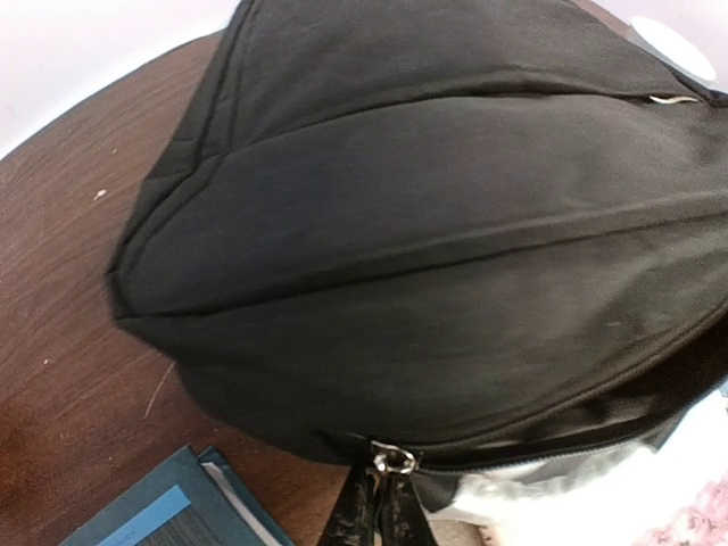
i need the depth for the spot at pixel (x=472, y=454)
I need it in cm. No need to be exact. Its depth is about 11 cm.
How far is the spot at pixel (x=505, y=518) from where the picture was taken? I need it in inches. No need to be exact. Roughly 6 in.
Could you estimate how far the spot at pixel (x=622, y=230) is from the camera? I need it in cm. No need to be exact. 10 cm, roughly.
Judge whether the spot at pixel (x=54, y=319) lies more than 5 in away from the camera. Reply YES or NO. YES
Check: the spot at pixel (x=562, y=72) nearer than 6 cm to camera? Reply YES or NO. NO
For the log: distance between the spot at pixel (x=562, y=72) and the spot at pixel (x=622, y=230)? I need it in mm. About 89 mm.
